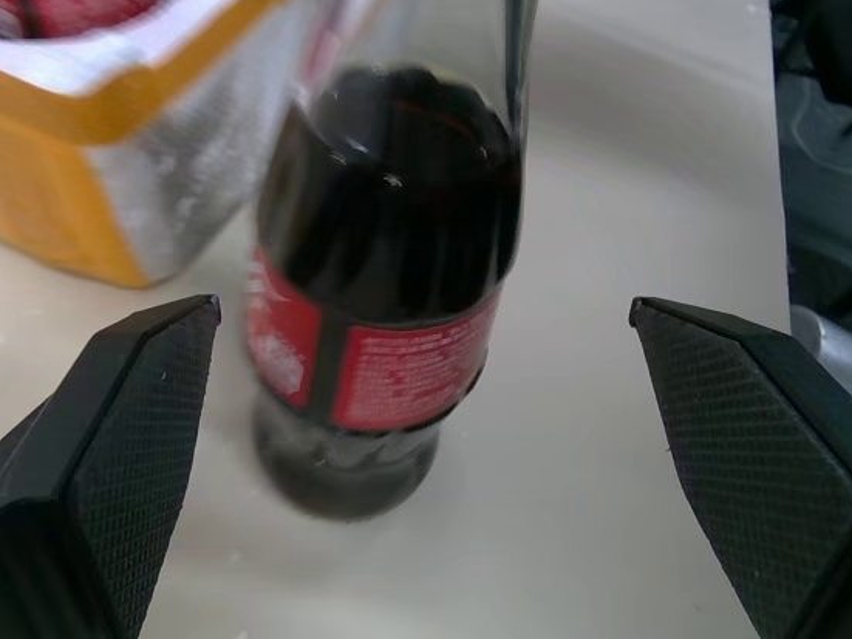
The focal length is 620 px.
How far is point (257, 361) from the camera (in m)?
0.138
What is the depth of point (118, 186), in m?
0.168
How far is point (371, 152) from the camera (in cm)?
9.9
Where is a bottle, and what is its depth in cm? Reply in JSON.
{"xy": [390, 206], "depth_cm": 10.0}
